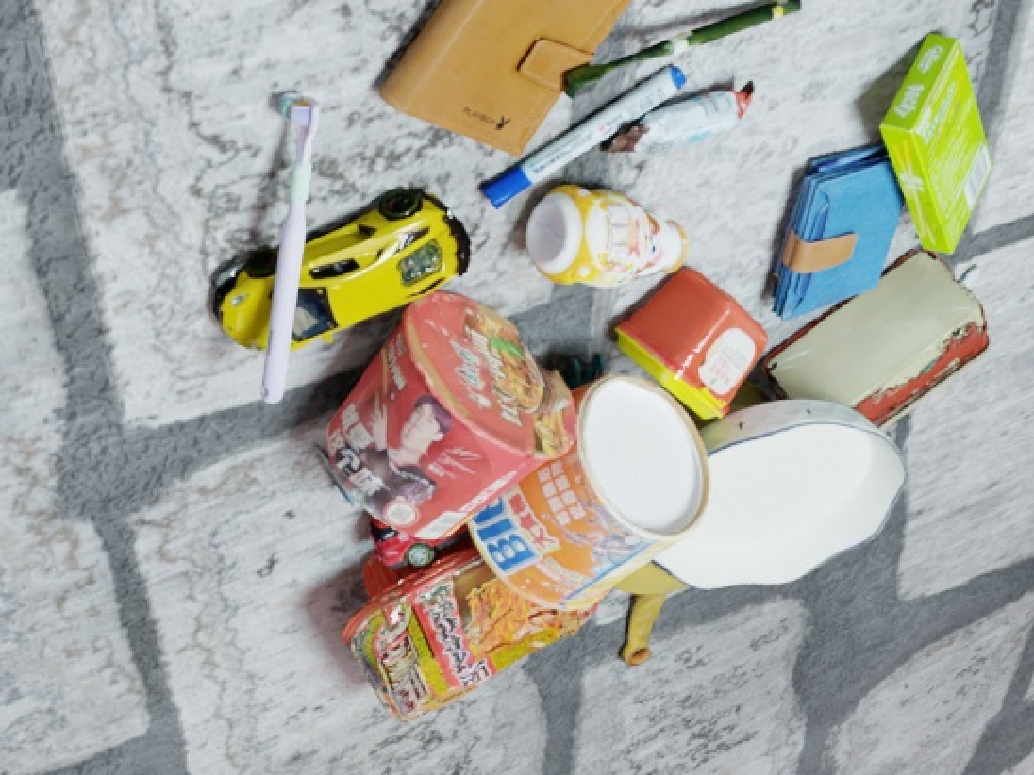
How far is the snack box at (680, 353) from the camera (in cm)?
123.7
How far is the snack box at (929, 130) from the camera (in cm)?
124.7
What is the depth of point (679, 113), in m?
1.098
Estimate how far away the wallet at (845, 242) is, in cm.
127.6
